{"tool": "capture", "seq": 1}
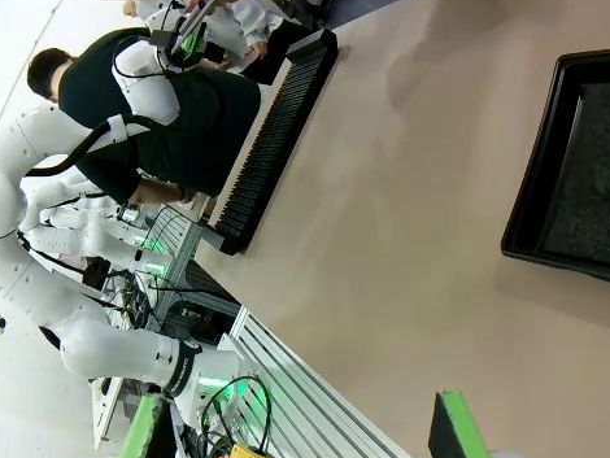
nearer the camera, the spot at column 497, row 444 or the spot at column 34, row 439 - The spot at column 497, row 444
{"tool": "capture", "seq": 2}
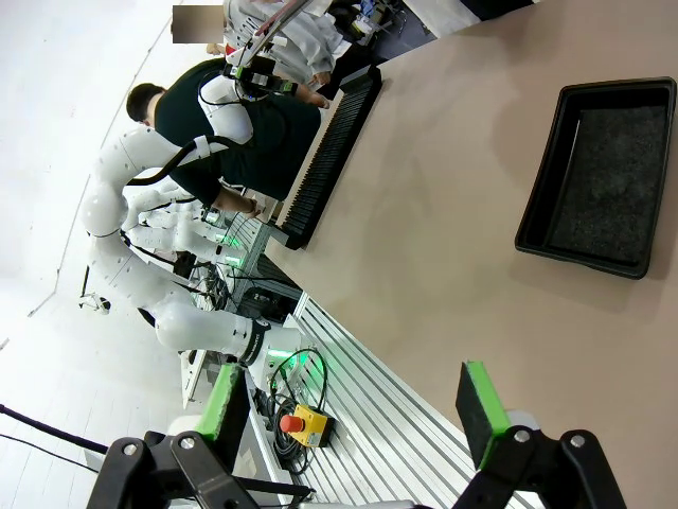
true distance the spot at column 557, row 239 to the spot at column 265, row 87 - 623 mm
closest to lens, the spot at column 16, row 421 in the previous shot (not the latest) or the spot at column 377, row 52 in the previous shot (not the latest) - The spot at column 377, row 52 in the previous shot (not the latest)
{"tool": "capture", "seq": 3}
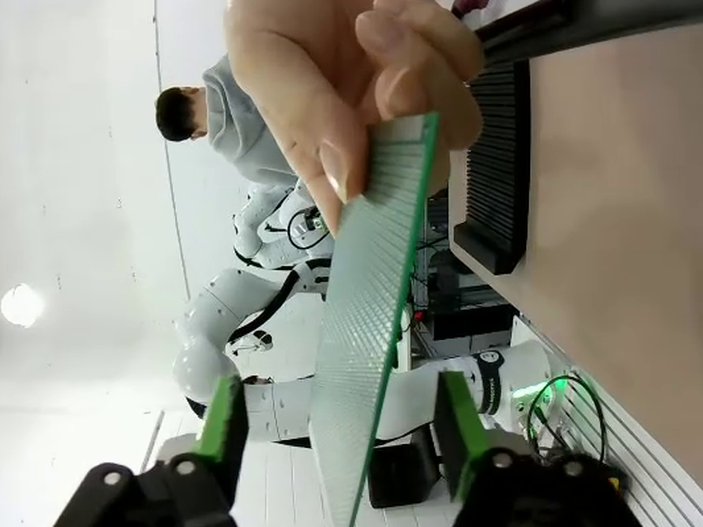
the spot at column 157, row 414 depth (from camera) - 3930 mm
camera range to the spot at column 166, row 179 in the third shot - 4744 mm
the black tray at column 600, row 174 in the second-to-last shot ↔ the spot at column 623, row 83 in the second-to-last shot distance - 98 mm
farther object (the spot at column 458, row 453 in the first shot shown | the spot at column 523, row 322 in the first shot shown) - The spot at column 523, row 322 in the first shot shown
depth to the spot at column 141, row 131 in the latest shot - 4465 mm
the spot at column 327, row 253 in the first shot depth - 617 mm
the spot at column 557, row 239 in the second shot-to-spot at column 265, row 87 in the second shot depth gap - 392 mm
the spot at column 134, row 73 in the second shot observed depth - 3966 mm
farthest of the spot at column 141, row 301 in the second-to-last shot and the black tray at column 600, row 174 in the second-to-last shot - The spot at column 141, row 301 in the second-to-last shot
